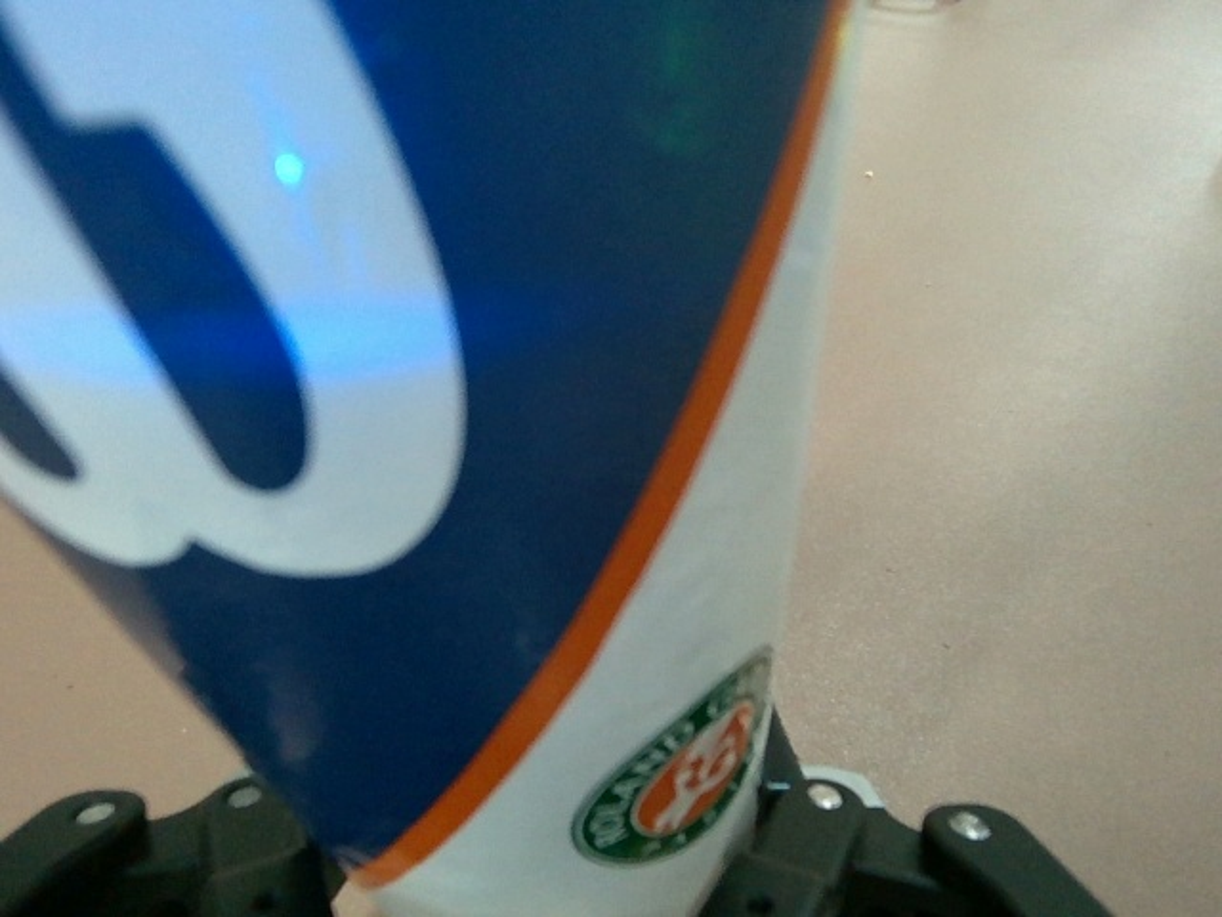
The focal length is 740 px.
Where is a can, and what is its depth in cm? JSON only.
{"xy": [409, 310], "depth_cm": 5.9}
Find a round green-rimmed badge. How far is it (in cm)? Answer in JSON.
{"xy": [669, 793], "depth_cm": 8.4}
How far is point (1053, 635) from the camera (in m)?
0.22
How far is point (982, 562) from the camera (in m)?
0.24
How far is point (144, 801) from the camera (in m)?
0.09
